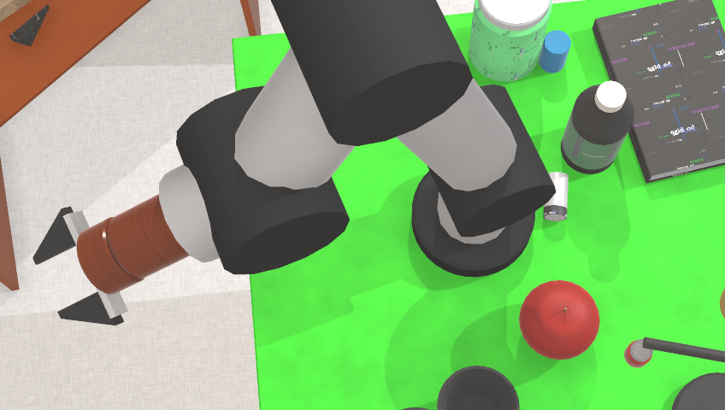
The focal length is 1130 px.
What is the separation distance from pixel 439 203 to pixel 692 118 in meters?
0.315

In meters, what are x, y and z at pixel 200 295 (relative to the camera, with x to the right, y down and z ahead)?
(-0.304, 0.169, 2.124)

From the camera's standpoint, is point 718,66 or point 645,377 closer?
point 645,377

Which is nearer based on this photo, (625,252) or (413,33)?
(413,33)

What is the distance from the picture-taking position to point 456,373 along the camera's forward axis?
114.1cm

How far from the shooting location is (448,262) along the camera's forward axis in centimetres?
122.6

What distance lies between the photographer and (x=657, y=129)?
1.279 m

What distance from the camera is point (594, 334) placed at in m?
1.173

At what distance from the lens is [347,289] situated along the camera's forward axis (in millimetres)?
1253

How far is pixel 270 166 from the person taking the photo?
82.1cm

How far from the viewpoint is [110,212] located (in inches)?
85.98

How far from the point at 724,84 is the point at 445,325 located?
16.70 inches

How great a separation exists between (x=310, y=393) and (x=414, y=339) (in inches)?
4.96

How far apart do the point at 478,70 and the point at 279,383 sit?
429 mm

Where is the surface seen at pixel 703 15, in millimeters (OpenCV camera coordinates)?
(398, -221, 1324)

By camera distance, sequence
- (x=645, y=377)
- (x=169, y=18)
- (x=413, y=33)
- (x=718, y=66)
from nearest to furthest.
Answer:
1. (x=413, y=33)
2. (x=645, y=377)
3. (x=718, y=66)
4. (x=169, y=18)

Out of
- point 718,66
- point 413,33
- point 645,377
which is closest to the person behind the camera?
point 413,33

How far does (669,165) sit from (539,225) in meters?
0.159

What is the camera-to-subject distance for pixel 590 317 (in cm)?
116.5

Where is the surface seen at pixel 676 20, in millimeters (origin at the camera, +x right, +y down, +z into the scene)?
(367, -216, 1324)

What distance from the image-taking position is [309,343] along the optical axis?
1234mm

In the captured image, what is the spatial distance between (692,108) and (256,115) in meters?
0.653
